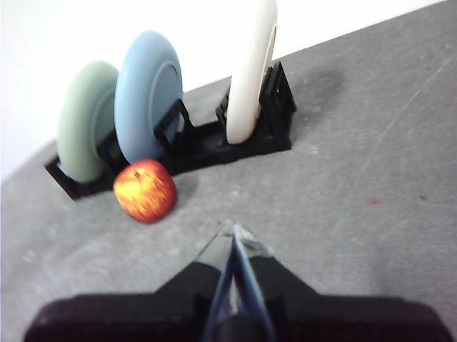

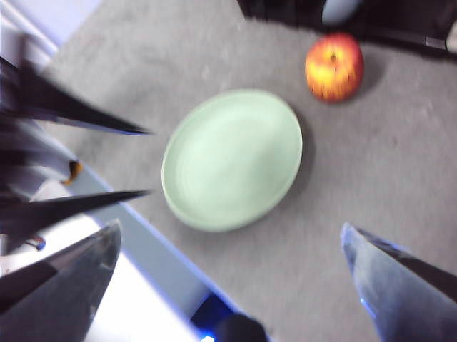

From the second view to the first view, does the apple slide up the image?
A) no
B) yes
A)
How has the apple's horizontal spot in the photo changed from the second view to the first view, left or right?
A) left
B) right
A)
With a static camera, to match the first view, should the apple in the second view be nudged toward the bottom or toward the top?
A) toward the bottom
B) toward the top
A)
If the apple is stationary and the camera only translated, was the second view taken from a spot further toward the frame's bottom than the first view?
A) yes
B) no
A)
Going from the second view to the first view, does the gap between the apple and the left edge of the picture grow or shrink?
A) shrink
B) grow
A)
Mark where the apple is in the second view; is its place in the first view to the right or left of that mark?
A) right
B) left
B)
